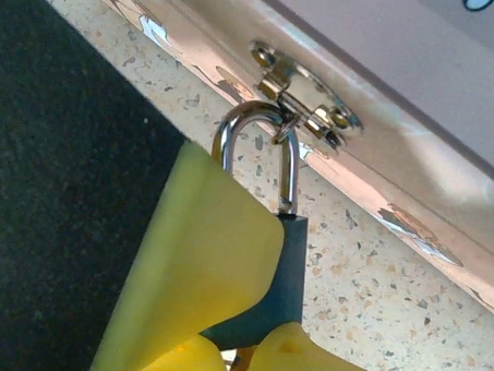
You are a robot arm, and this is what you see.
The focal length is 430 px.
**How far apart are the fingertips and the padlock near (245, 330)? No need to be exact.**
1 cm.

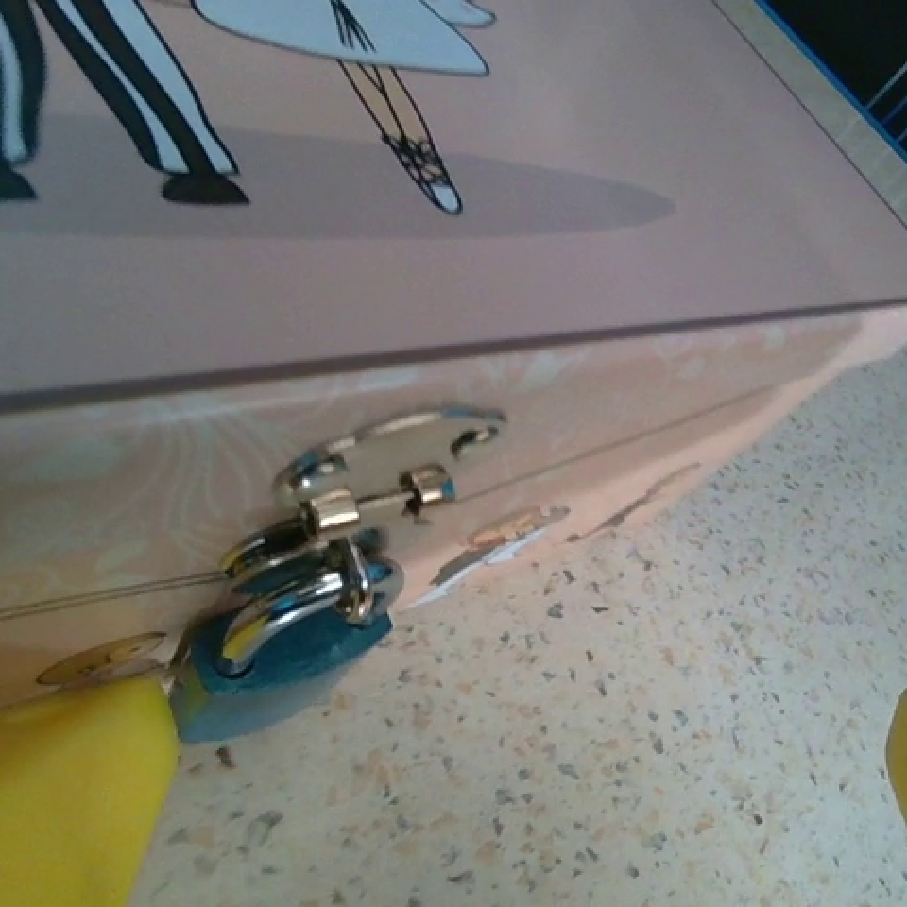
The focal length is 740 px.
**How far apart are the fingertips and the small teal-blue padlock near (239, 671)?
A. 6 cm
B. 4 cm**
B

